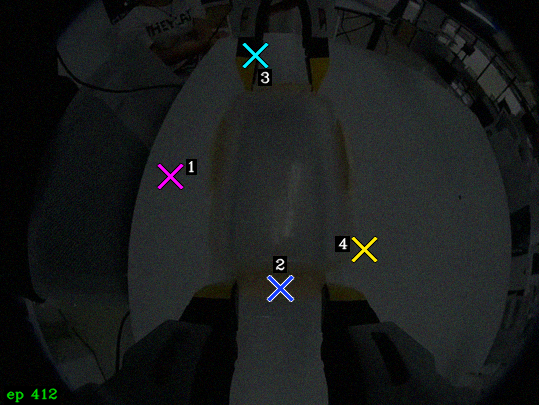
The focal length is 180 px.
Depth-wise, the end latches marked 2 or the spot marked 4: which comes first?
Closer: the end latches marked 2
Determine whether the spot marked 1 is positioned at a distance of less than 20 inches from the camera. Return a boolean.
true
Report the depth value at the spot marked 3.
Approximately 5.0 inches.
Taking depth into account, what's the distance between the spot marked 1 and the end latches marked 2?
Roughly 8.3 inches.
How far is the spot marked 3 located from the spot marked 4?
Just about 9.6 inches.
